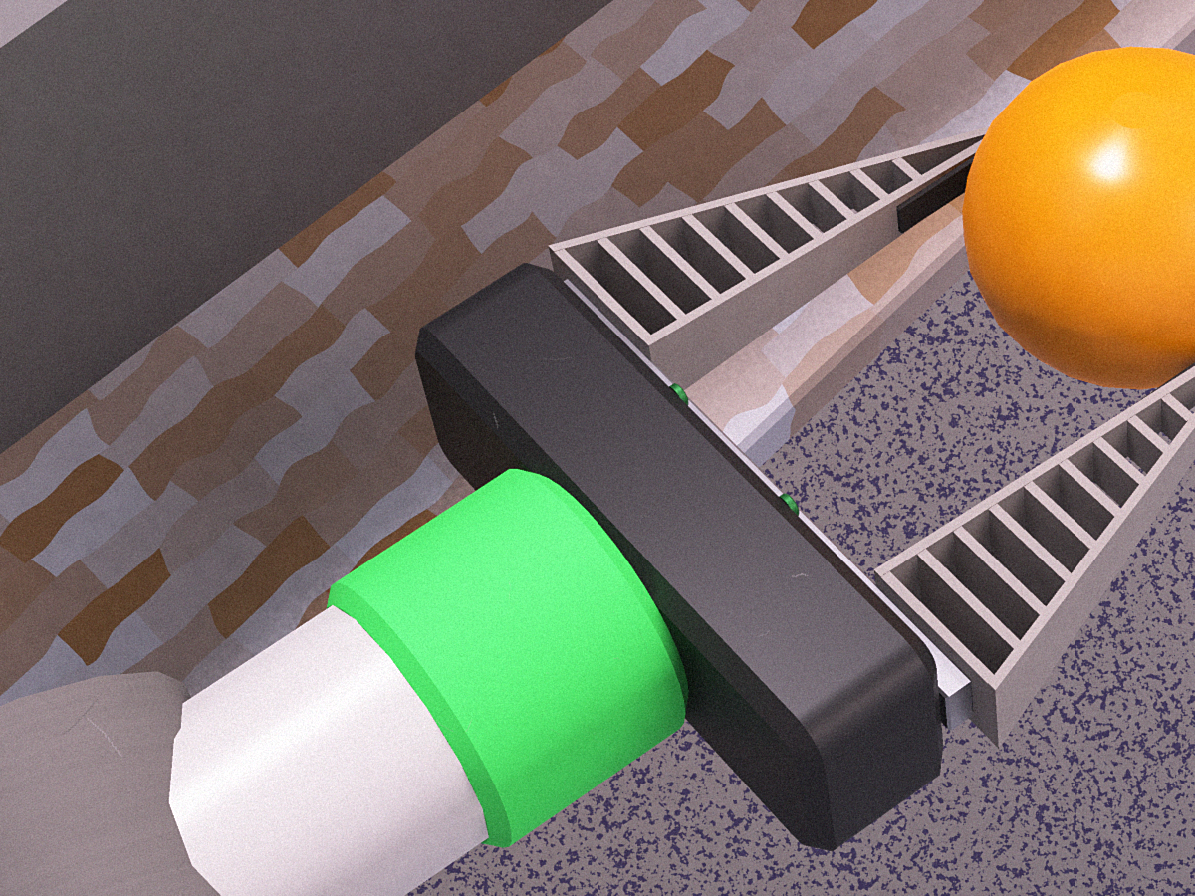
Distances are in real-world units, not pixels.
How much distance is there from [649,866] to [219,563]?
68.4 centimetres

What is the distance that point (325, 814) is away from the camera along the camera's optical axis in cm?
57.9

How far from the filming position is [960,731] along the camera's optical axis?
142.1cm

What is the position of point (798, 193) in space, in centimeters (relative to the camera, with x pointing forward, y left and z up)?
(67.0, -4.1, 5.1)

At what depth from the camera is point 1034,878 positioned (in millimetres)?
1402

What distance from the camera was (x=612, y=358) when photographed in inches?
24.73

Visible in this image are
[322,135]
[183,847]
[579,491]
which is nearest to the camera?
[183,847]

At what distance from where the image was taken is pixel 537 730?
0.59 meters

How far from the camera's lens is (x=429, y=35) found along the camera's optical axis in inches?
28.64

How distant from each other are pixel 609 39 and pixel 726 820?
2.220 ft

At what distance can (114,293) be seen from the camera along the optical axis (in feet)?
2.37

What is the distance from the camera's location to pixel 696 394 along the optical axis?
29.79 inches

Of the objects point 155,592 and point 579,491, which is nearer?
point 579,491

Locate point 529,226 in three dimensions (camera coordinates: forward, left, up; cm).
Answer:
(76.9, 1.6, 5.1)

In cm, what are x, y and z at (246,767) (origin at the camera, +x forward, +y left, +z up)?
(57.8, 6.1, -5.6)

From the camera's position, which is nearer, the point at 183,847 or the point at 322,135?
the point at 183,847

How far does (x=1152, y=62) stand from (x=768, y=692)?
0.15 metres

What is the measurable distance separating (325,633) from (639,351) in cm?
9.3

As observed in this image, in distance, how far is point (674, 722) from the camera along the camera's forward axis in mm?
610

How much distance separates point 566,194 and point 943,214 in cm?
8.8

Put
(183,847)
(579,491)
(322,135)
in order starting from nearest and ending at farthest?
(183,847) → (579,491) → (322,135)

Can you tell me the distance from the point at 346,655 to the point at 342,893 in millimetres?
42
